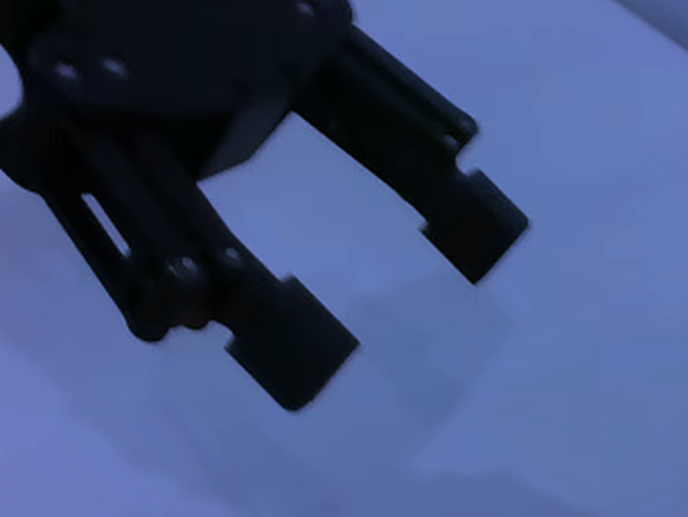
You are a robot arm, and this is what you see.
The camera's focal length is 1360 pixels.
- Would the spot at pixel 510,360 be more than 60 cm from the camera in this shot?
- No
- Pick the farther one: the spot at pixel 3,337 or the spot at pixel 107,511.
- The spot at pixel 3,337
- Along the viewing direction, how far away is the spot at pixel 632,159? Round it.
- 61 cm
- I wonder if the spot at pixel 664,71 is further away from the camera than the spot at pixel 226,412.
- Yes
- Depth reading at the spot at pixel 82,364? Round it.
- 50 cm
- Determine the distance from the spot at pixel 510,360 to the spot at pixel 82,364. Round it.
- 16 cm
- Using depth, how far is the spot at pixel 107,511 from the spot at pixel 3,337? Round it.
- 10 cm
